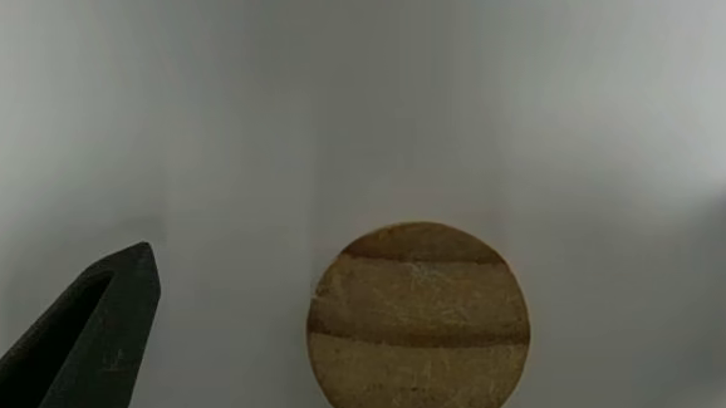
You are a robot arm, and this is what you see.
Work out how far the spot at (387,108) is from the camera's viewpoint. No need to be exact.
0.15m
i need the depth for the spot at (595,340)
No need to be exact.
0.14m
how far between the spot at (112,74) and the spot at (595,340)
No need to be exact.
0.10m
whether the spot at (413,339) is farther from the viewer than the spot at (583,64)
no
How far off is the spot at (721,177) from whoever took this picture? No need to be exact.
0.15m
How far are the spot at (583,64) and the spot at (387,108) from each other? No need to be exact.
0.04m
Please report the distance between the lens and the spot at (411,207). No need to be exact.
0.15m
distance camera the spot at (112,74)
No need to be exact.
0.15m
